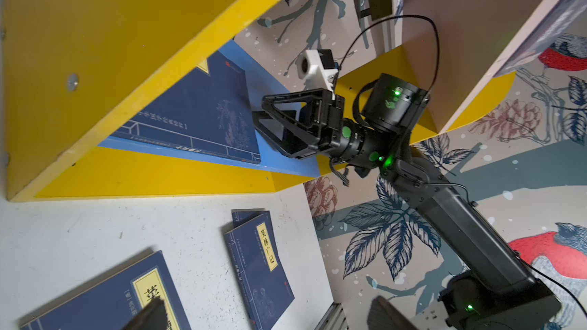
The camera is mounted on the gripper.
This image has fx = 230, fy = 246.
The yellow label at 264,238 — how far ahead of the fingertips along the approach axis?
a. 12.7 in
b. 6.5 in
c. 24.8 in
a
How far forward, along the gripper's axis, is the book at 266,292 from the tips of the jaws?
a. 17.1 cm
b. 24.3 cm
b
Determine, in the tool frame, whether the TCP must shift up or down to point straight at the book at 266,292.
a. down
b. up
a
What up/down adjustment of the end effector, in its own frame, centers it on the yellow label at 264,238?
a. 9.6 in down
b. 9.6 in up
a
